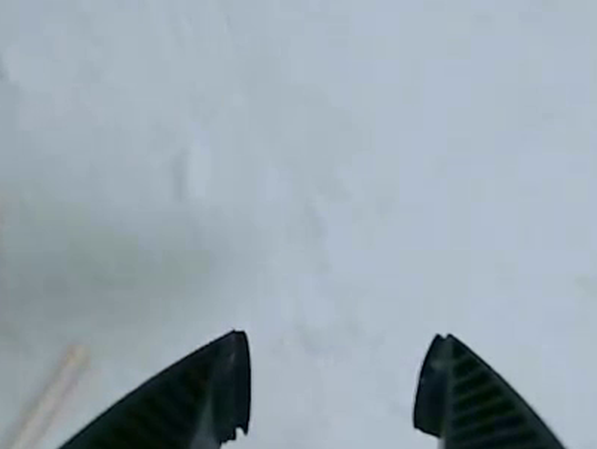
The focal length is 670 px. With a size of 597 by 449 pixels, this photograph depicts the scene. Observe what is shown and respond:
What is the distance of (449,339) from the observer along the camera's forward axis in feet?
0.430

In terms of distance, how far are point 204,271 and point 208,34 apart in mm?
70

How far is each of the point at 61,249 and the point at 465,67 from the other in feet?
0.432

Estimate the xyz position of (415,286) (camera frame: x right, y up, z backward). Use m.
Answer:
(0.035, -0.019, -0.201)

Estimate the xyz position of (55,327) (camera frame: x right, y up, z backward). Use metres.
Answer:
(-0.074, -0.031, -0.202)

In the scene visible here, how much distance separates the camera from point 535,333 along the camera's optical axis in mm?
200

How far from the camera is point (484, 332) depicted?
200 mm

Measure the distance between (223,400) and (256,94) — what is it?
0.352 feet

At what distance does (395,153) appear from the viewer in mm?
201

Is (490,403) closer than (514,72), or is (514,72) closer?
(490,403)

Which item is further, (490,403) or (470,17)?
(470,17)

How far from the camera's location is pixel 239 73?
202mm

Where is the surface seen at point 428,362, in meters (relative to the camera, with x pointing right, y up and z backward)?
(0.025, -0.026, -0.126)

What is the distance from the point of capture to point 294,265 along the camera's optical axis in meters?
0.201

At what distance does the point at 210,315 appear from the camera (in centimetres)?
20.2

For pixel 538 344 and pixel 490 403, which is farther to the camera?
pixel 538 344

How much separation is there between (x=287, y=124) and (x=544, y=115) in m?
0.075

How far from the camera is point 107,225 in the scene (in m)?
0.202

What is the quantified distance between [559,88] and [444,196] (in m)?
0.045

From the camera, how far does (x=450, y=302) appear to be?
0.201m

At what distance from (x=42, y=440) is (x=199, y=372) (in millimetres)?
109
